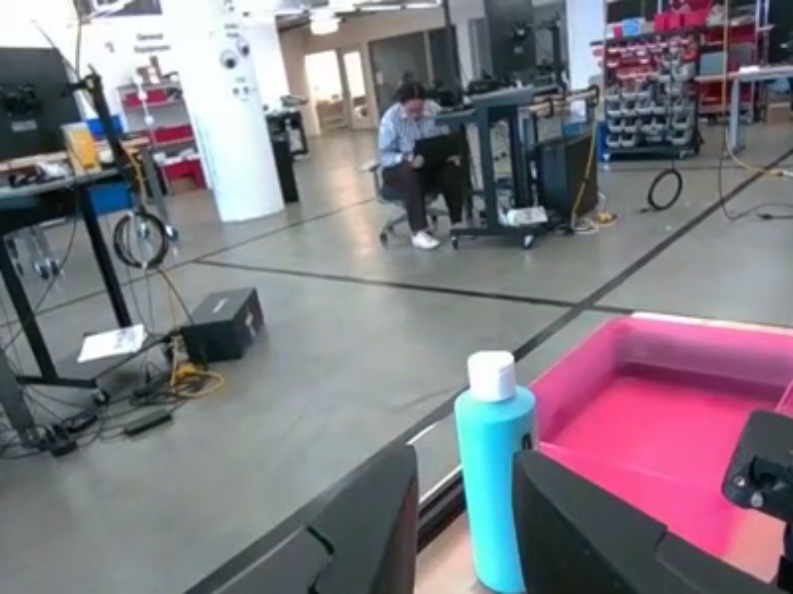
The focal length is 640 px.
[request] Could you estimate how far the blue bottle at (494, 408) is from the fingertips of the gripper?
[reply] About 27.3 centimeters.
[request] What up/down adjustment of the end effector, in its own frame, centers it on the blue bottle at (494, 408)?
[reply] 10.0 centimeters down.
